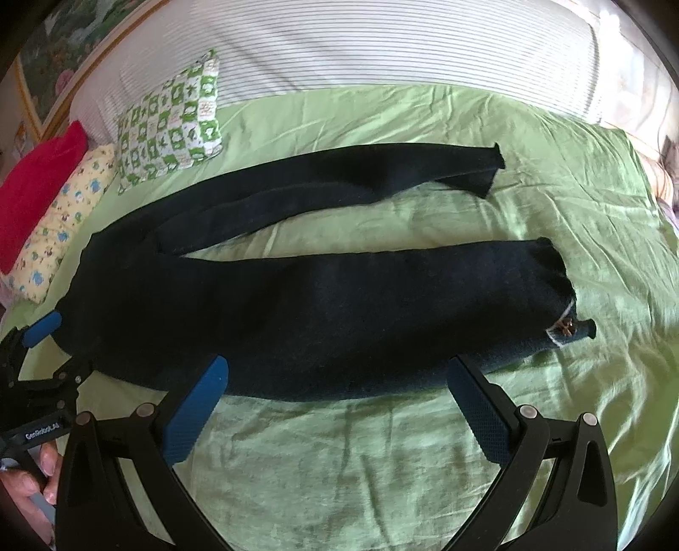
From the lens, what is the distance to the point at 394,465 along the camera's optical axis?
122mm

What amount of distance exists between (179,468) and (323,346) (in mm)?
162

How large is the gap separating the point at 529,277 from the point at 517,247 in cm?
2.7

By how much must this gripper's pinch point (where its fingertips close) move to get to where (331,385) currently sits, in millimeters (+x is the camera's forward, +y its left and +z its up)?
(21, 5, -28)

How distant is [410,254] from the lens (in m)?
0.18

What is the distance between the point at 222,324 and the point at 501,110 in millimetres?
478

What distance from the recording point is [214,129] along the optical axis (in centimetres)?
37.6

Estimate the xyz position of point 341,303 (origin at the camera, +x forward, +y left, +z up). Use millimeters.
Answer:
(172, -3, -15)

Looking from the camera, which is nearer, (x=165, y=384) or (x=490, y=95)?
(x=165, y=384)

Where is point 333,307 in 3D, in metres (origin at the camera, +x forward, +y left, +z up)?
(0.171, 0.002, -0.018)

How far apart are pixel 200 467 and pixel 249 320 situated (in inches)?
5.01

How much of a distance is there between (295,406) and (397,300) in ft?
0.32

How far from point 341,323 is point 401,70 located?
43.9cm

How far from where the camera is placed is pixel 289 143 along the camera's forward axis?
1.207 ft

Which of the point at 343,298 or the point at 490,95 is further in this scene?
the point at 490,95

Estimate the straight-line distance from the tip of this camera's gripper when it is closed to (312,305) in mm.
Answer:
51

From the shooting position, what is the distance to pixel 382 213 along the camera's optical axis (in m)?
0.24

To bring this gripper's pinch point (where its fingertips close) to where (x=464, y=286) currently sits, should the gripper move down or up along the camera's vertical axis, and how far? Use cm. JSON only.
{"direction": "up", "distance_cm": 3.2}

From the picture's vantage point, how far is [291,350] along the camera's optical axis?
0.531ft

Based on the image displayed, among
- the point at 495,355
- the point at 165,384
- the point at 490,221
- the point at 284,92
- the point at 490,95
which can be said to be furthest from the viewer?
the point at 284,92

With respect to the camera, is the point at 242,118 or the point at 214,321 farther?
the point at 242,118

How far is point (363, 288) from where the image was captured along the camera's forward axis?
17.5 cm

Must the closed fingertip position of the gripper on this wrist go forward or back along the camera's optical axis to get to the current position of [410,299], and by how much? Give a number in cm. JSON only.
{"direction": "forward", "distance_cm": 3.6}

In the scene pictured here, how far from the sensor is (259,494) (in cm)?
12.3

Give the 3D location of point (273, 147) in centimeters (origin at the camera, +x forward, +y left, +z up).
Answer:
(37.2, 10.3, 21.2)

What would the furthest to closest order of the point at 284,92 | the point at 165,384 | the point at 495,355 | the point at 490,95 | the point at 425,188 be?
the point at 284,92
the point at 490,95
the point at 425,188
the point at 165,384
the point at 495,355

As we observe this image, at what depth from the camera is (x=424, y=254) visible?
177mm
